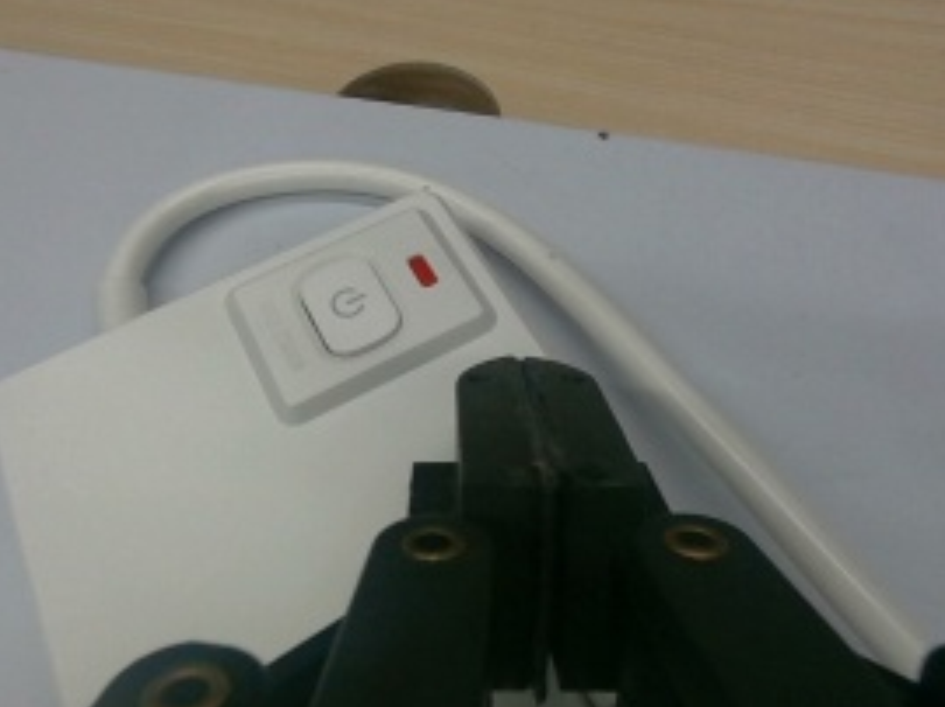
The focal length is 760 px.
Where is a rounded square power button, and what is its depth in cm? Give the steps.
Location: (344, 295)
Edge pixels: (317, 323), (382, 287)
Span in the image = √((382 − 317)² + (323 − 287)²) = 74 px
Physical span ≈ 1.2 cm
Distance = focal length × physical span ÷ span in the image = 760 × 1.2 ÷ 74 = 12.3 cm
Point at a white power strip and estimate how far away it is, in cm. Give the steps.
Location: (211, 442)
Edge pixels: (28, 568), (532, 341)
Span in the image = √((532 − 28)² + (568 − 341)²) = 553 px
Physical span ≈ 8.3 cm
Distance = focal length × physical span ÷ span in the image = 760 × 8.3 ÷ 553 = 11.4 cm
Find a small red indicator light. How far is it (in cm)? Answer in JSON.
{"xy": [421, 267], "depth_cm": 12.7}
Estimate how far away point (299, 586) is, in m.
0.105
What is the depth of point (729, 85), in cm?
21.1
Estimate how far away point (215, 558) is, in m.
0.109
